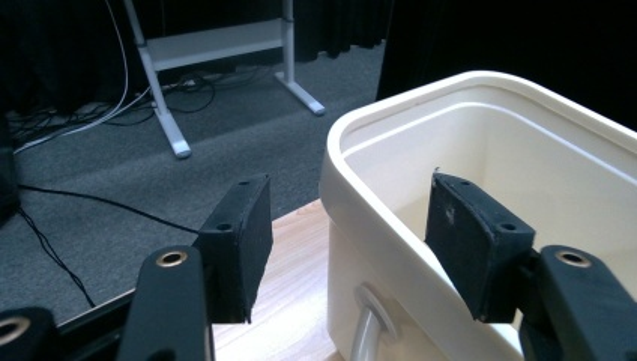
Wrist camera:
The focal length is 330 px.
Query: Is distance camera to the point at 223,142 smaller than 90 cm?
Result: no
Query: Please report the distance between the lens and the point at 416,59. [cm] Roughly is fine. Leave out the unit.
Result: 144
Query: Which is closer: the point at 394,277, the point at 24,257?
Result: point at 394,277
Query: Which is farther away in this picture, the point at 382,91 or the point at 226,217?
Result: point at 382,91
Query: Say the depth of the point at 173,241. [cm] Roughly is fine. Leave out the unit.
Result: 118
